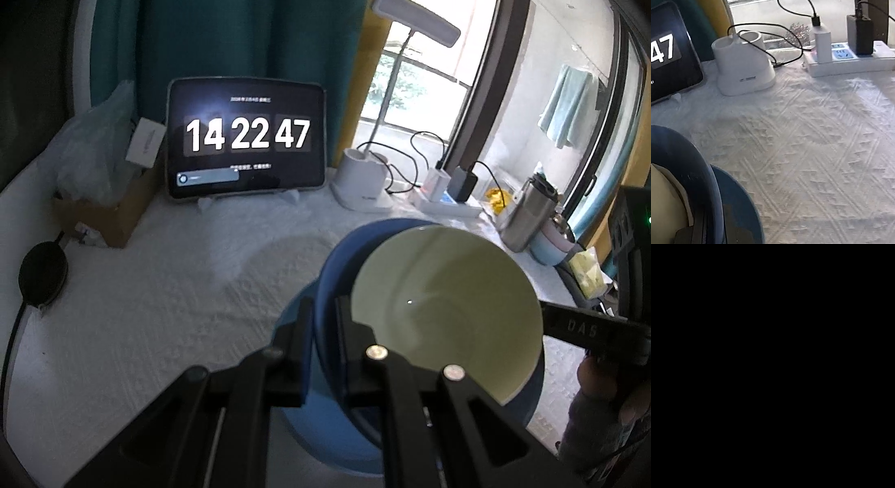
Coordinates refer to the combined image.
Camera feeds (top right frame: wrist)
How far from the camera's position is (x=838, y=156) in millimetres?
254

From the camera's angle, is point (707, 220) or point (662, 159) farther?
point (662, 159)

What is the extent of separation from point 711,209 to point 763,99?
261mm

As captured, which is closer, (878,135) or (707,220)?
(707,220)

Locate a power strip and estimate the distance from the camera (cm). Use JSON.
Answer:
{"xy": [852, 61], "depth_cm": 35.2}

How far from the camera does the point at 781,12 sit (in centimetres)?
165.4

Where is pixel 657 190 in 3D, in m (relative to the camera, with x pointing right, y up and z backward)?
(-0.058, -0.034, -0.092)

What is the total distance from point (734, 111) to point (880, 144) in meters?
0.221

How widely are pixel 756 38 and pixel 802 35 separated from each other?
1.329 metres

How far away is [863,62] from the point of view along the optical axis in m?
0.353

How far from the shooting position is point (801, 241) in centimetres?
18.8

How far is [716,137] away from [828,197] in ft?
0.566

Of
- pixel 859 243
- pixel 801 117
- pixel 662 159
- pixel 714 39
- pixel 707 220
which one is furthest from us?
pixel 714 39

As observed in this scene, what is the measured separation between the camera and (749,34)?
14.50 inches

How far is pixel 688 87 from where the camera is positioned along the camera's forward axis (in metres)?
0.368

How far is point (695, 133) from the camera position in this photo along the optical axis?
30.4 centimetres

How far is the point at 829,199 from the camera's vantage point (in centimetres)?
21.7

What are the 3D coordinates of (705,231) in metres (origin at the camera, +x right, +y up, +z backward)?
(-0.028, -0.048, -0.082)
